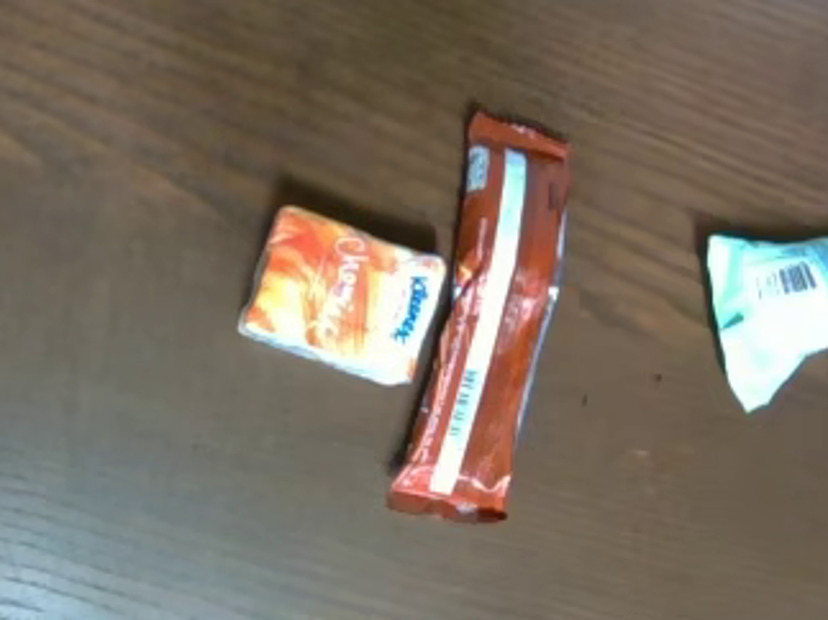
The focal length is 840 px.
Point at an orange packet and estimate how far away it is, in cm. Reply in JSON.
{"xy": [455, 475], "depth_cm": 34.8}
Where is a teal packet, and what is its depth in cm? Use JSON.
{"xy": [819, 293], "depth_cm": 36.3}
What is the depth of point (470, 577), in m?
0.380
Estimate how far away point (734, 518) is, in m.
0.396
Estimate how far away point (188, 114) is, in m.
0.350
